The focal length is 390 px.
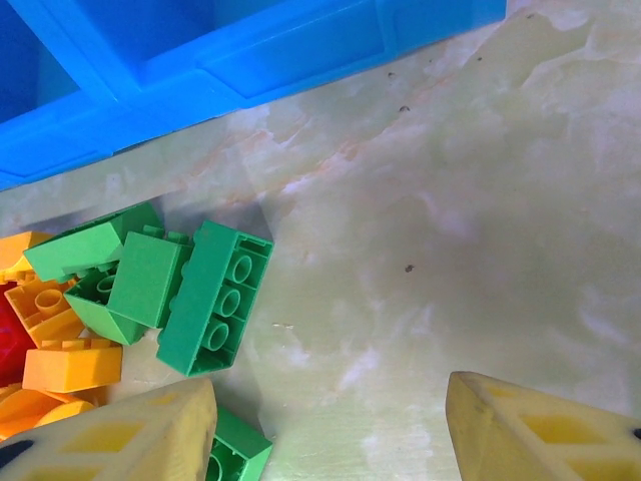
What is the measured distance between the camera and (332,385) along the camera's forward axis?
0.17 m

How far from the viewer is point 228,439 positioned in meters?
0.16

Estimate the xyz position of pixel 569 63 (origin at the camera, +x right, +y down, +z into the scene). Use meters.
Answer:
(0.098, -0.070, 0.153)

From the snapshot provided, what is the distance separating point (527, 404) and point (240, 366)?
14.1 cm

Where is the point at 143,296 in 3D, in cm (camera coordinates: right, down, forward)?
(-8.0, 2.5, 17.4)

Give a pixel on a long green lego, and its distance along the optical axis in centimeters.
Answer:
(215,298), 16.0 centimeters

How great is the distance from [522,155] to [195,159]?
163mm

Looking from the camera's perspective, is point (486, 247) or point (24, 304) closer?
point (486, 247)

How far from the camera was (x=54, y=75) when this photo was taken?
0.27 meters

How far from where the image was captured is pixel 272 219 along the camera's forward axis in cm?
19.2

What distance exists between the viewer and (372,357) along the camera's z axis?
164 millimetres

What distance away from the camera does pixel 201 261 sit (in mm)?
165

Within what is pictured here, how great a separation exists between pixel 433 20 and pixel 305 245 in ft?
0.34

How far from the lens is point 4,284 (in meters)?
0.23

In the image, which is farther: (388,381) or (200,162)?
(200,162)

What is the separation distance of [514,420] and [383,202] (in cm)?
11.6

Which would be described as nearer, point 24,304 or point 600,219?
point 600,219

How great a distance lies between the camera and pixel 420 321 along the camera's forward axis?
0.521ft
